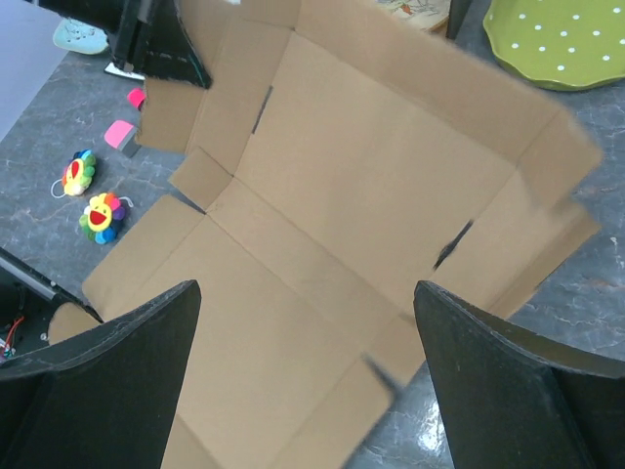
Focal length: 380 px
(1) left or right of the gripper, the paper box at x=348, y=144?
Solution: right
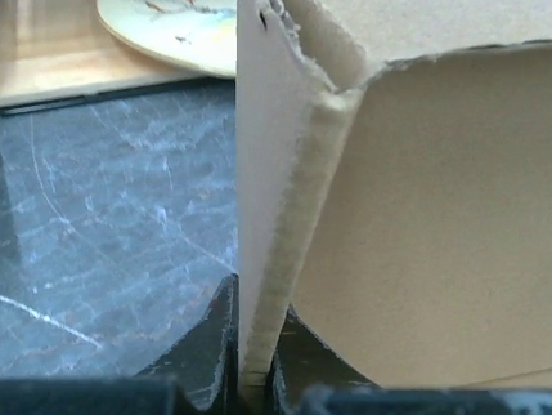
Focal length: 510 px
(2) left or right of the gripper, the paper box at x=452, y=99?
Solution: right
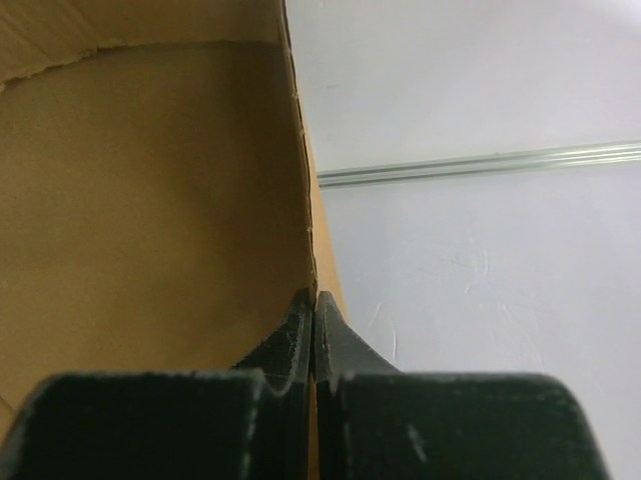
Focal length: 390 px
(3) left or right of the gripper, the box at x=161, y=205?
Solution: left
